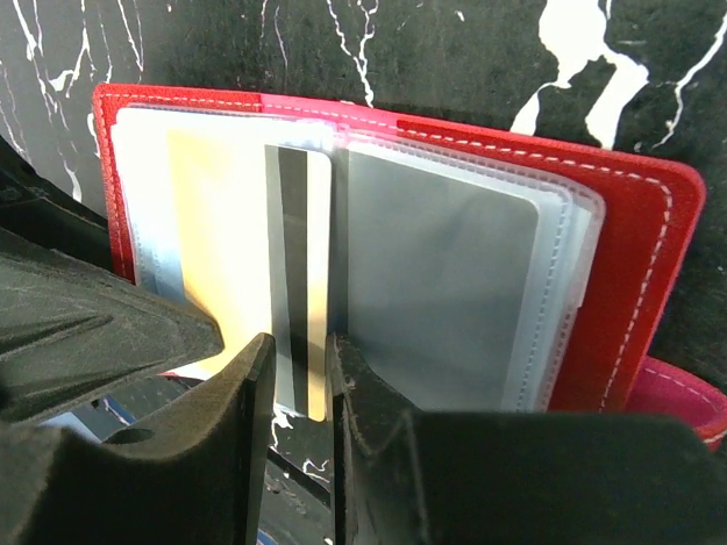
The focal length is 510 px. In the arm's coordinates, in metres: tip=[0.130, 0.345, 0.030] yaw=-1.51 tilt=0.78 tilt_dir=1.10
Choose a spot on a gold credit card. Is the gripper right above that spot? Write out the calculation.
Gold credit card: at (220, 256)
Spot straight below the gripper: (300, 341)
Offset right in the picture ~ -0.029 m
Offset up in the picture ~ 0.021 m
Picture right, in the arm's axes = (cos(yaw), sin(yaw)) = (cos(-1.51), sin(-1.51)) = (0.061, -0.998)
Picture up, in the arm's axes = (-sin(yaw), cos(yaw)) = (0.998, 0.061)
Move = offset right * picture right + offset up * picture up = -0.029 * (0.061, -0.998) + 0.021 * (0.998, 0.061) = (0.019, 0.030) m
Target = tip + move = (0.130, 0.345) + (0.019, 0.030) = (0.149, 0.375) m
Length of the move = sqrt(0.019**2 + 0.030**2) = 0.036 m
Lined up (within 0.02 m)? 0.036 >= 0.02, so no
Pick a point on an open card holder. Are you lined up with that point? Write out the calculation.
Open card holder: at (635, 250)
Spot straight below the gripper: (300, 341)
Offset right in the picture ~ 0.075 m
Offset up in the picture ~ 0.049 m
Picture right, in the arm's axes = (cos(yaw), sin(yaw)) = (cos(-1.51), sin(-1.51)) = (0.061, -0.998)
Picture up, in the arm's axes = (-sin(yaw), cos(yaw)) = (0.998, 0.061)
Move = offset right * picture right + offset up * picture up = 0.075 * (0.061, -0.998) + 0.049 * (0.998, 0.061) = (0.053, -0.072) m
Target = tip + move = (0.130, 0.345) + (0.053, -0.072) = (0.183, 0.273) m
Length of the move = sqrt(0.053**2 + (-0.072)**2) = 0.089 m
Lined up (within 0.02 m)? 0.089 >= 0.02, so no
